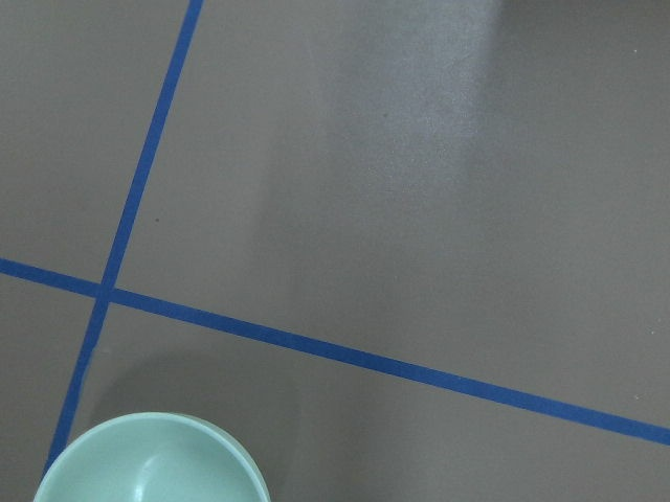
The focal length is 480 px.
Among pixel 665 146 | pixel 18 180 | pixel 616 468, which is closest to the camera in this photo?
pixel 616 468

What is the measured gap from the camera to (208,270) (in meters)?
0.328

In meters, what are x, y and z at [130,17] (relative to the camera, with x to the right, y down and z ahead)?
(-0.150, -0.170, 0.353)

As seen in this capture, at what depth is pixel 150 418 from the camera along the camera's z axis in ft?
0.869

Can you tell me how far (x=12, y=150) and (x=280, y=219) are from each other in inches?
7.95

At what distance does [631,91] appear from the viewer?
0.326 meters

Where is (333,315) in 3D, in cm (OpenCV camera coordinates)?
(-0.1, 4.4, 32.0)

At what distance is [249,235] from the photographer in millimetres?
329

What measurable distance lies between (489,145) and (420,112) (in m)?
0.052

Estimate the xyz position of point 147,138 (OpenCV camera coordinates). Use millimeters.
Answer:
(-133, -78, 341)

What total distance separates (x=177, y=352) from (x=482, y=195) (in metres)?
0.230

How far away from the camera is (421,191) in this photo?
0.326m

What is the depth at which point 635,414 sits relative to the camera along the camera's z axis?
302 millimetres

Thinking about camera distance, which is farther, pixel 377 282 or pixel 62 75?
pixel 62 75

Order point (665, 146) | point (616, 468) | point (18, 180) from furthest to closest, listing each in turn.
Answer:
1. point (18, 180)
2. point (665, 146)
3. point (616, 468)

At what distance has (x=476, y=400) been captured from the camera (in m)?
0.309

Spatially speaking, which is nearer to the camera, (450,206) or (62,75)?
(450,206)

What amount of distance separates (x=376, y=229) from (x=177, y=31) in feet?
0.669

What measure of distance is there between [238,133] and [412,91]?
0.125 metres

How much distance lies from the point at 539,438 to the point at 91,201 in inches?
13.31

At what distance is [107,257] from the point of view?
1.091 feet

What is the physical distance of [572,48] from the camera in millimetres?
332
